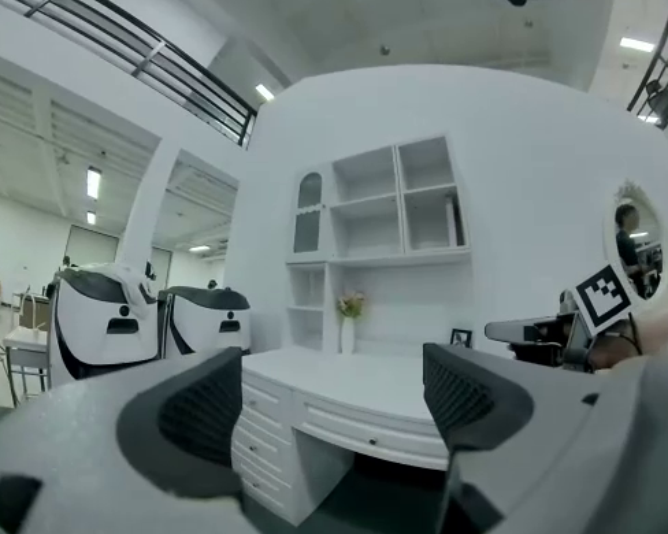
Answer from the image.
How far away from the viewer does the point located at (348, 373) sit? -> 0.81m or so.
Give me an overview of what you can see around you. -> A white desk with drawers stands against a white wall in a large, bright indoor space, with open shelves and a small cabinet above it. Large white and black machines are off to the left, and an oval mirror on the right shows a person's reflection. Two gripper fingers with dark textured pads reach in from the bottom of the view.
I need to know which of the spot at (174, 151) and the arched panel located at (310, 211) is farther from the camera. -> I think the spot at (174, 151).
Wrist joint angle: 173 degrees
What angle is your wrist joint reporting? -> 173 degrees
From this vantage point, how far off is the spot at (304, 256)? -> Estimated at 1.17m.
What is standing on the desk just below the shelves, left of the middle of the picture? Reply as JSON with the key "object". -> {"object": "a white vase holding flowers"}
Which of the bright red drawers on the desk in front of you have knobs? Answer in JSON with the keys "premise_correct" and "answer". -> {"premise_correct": false, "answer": "The desk's drawers are white, not bright red; knobs can be seen on the wide drawer and on those stacked at the left."}
Length of the straight line joining the spot at (152, 349) and the arched panel located at (310, 211)? -> I'd say 1.19m.
